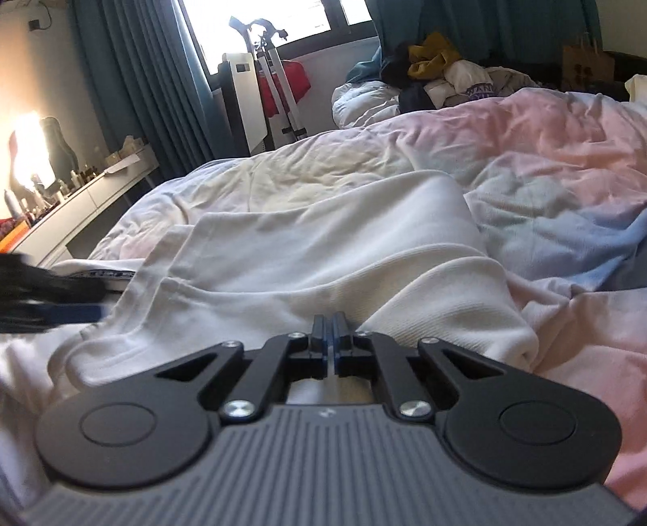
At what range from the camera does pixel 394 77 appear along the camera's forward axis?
101.4 cm

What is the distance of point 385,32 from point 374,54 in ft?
0.732

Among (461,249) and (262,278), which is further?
(262,278)

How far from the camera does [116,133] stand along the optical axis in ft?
5.230

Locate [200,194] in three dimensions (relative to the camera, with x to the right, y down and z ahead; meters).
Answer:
(-0.222, -0.105, 0.474)

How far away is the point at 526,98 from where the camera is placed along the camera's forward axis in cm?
39.1

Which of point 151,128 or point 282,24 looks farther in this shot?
point 151,128

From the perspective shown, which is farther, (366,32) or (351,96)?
(366,32)

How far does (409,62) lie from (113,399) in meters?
1.292

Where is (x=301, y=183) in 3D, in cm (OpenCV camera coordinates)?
(-4.1, -10.3, 41.7)

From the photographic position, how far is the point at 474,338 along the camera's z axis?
107mm

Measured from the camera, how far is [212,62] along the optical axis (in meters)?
1.465

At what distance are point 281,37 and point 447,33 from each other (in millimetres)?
787

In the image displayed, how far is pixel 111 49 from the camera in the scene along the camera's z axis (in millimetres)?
1254

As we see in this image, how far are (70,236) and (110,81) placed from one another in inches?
48.88

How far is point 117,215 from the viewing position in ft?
5.414

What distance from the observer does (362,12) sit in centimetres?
123.7
